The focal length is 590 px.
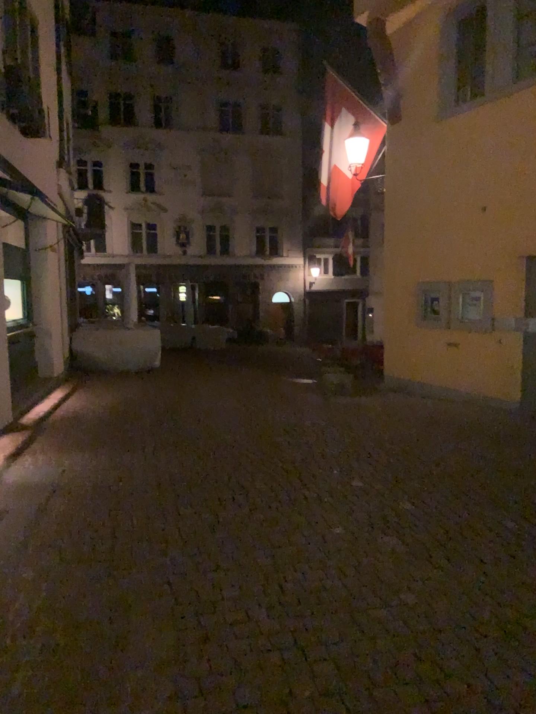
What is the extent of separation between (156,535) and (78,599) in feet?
2.72

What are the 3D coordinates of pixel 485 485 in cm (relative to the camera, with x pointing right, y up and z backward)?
(173, -108, -470)

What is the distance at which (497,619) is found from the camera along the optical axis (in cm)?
275

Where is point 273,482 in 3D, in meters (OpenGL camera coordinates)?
(0.05, -1.06, -4.73)

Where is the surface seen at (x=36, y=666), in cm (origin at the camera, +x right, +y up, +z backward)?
(-92, -127, -237)

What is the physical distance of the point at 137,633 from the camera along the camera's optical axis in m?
2.62

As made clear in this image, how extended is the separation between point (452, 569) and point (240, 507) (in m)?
1.52

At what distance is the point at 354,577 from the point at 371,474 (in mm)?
1854

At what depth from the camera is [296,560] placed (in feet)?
11.0

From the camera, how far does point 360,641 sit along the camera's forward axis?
257 centimetres

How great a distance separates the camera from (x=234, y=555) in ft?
11.2

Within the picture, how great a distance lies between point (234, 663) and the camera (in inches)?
95.1

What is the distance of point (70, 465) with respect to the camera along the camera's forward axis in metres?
4.99

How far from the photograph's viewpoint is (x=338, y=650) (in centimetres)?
251

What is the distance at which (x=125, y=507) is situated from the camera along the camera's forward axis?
13.5 feet
